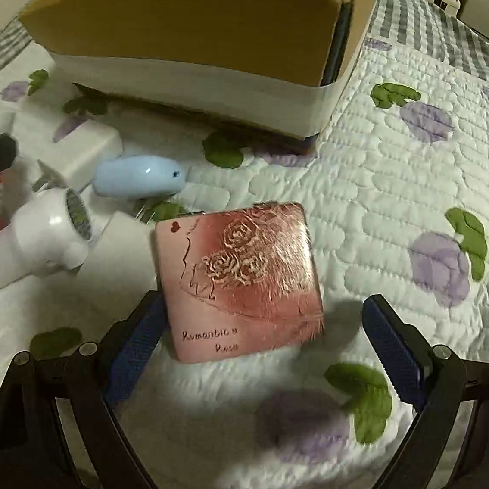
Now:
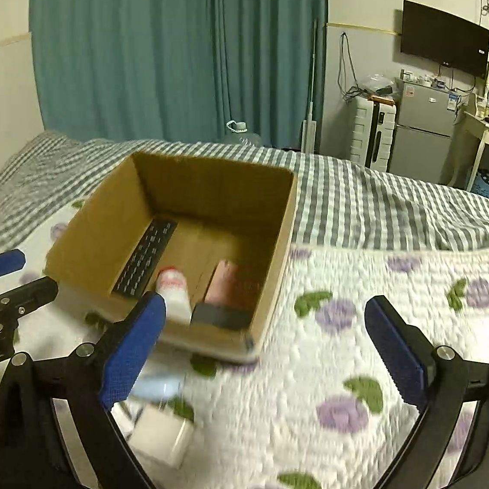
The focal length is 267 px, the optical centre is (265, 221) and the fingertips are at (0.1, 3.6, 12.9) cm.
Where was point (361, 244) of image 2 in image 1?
[448, 64]
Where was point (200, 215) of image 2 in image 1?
out of view
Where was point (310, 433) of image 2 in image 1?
[395, 290]
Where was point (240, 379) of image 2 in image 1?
[284, 173]
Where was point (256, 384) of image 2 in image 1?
[312, 184]
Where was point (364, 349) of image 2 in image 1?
[467, 175]
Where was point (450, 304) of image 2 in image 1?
out of view
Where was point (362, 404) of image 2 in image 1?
[465, 258]
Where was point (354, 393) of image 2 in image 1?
[457, 236]
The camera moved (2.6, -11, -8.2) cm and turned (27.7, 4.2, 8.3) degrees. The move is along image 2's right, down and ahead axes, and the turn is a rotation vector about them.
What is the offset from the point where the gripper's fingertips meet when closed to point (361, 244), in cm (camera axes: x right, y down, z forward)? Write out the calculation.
Match in image 1: (448, 64)
Lens distortion: too large to triangulate
Depth by eye ≈ 34.7 cm
Right of the camera ≈ 13.1 cm
Down from the camera ≈ 3.2 cm
Offset = (right, down, depth) − fingertips = (13.1, 3.2, 34.7) − (0.1, 3.6, 12.9) = (13.0, -0.4, 21.8) cm
Between the fingers? no
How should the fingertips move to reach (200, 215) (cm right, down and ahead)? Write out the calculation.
Match in image 1: out of view, so can't triangulate
Depth by eye ≈ 37.1 cm
Right of the camera ≈ -9.3 cm
Down from the camera ≈ -0.8 cm
Offset = (right, down, depth) − fingertips = (-9.3, -0.8, 37.1) − (0.1, 3.6, 12.9) = (-9.4, -4.4, 24.2) cm
Between the fingers? no
